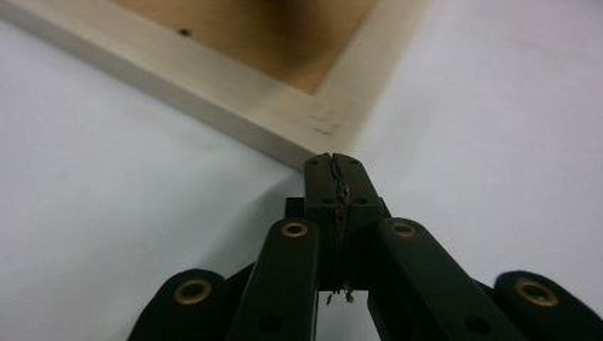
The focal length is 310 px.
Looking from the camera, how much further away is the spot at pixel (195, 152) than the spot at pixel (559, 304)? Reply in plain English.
Roughly 3.0 in farther from the camera.
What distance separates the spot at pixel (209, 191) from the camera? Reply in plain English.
I'd estimate 4.8 in.
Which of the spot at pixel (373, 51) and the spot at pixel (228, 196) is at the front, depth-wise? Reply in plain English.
Should be the spot at pixel (228, 196).
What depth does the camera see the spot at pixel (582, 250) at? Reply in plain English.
Around 4.9 in.
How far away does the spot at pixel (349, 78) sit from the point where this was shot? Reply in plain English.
The camera is 5.4 in from the spot at pixel (349, 78).
